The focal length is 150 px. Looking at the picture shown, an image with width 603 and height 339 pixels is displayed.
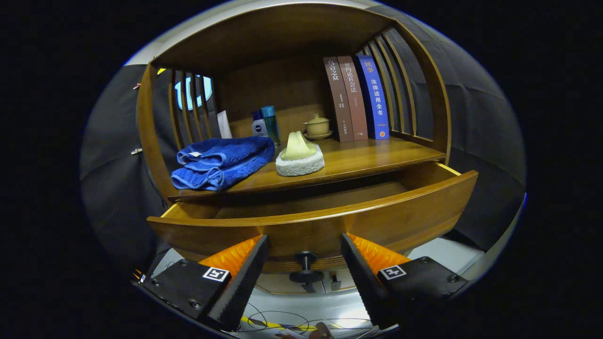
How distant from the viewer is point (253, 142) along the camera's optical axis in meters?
0.281

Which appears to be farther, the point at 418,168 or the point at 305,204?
the point at 305,204

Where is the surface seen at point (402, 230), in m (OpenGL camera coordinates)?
(0.108, -0.070, -0.136)

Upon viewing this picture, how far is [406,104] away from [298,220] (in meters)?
0.371

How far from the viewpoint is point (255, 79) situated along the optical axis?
0.422 meters

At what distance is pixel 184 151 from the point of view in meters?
0.251

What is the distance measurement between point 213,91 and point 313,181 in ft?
1.731

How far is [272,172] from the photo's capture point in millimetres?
249

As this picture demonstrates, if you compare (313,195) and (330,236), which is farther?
(313,195)

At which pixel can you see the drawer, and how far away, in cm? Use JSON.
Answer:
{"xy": [329, 226], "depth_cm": 13.1}

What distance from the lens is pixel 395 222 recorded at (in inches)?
5.18

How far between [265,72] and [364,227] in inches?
22.92

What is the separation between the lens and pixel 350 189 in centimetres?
35.3

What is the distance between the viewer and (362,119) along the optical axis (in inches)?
13.27

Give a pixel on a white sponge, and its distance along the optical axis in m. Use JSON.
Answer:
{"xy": [300, 162], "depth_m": 0.209}

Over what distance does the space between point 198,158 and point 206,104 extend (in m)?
0.268

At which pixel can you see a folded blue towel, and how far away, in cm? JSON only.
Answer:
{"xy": [221, 162], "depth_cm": 22.1}

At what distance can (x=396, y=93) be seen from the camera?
27.3 cm

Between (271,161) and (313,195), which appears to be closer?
(271,161)

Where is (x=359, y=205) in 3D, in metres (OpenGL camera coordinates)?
(0.050, -0.031, -0.131)

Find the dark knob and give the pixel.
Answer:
[305,267]

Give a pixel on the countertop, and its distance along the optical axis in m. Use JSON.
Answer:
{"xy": [377, 158], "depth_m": 0.227}
